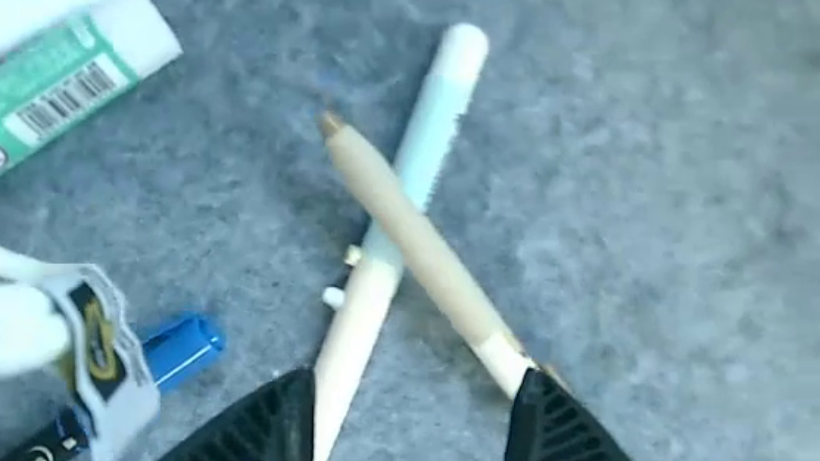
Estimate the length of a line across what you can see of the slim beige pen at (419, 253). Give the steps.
True size ≈ 1.2 cm
Opposite edges: (404, 265), (442, 236)
Size in pixels = √((442 − 404)² + (265 − 236)²) = 48 px
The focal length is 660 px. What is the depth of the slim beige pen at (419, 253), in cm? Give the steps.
Distance = focal length × true size / size in pixels = 660 × 1.2 / 48 = 16.5 cm
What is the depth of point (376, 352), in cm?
18.4
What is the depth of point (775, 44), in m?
0.187
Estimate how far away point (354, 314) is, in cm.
17.6
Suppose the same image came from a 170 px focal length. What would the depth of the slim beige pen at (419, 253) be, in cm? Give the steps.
Distance = focal length × true size / size in pixels = 170 × 1.2 / 48 = 4.2 cm
